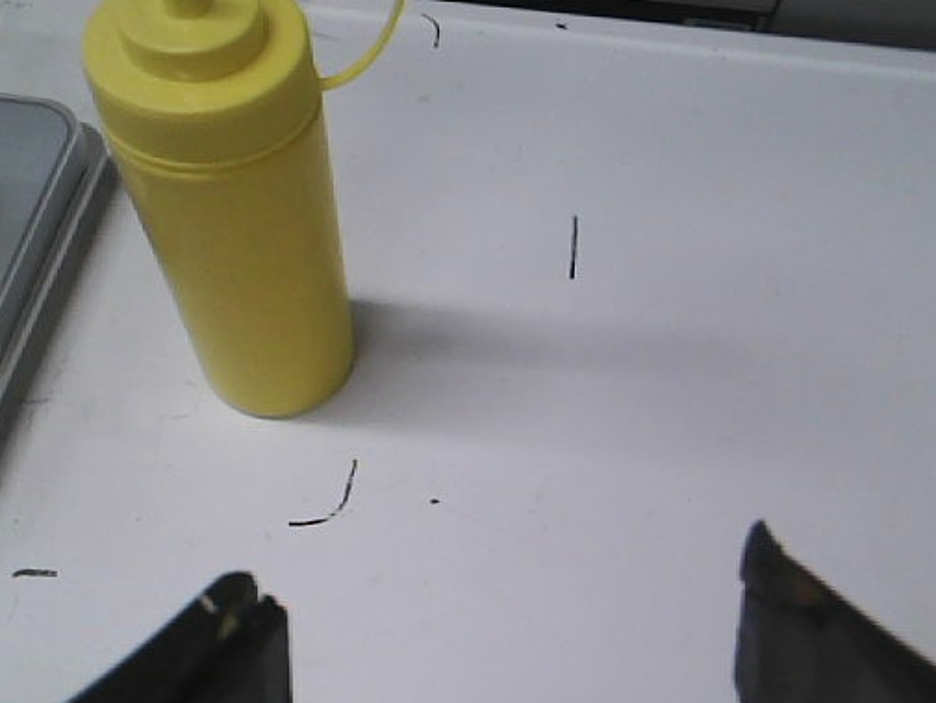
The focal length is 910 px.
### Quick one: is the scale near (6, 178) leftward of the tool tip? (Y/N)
Y

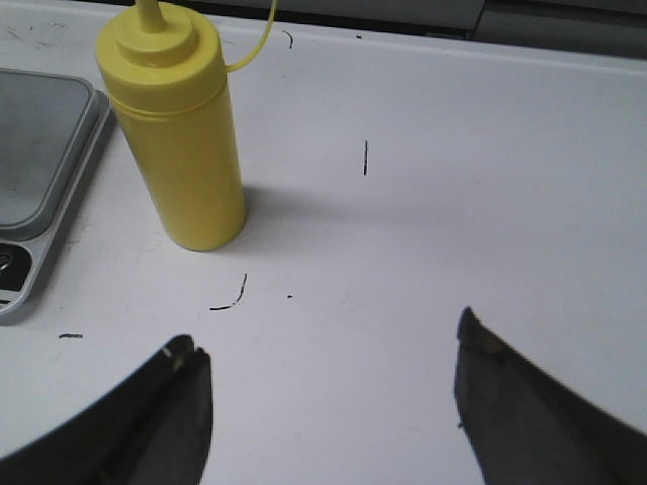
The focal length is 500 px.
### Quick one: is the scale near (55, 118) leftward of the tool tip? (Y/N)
Y

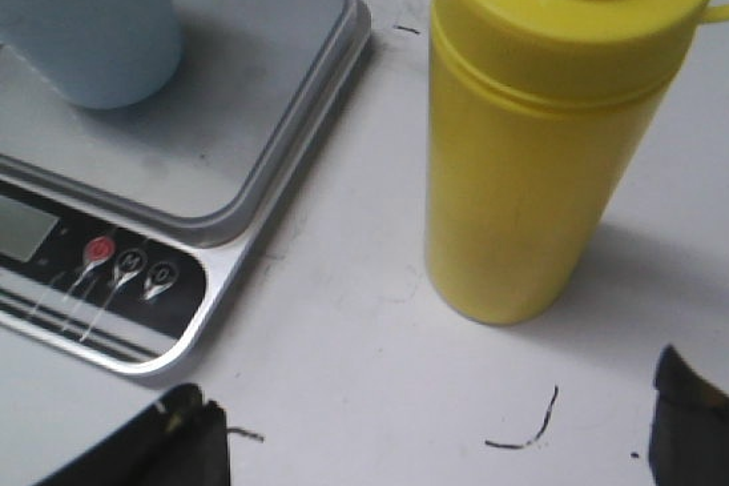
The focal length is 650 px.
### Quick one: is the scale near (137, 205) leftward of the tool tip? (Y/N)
Y

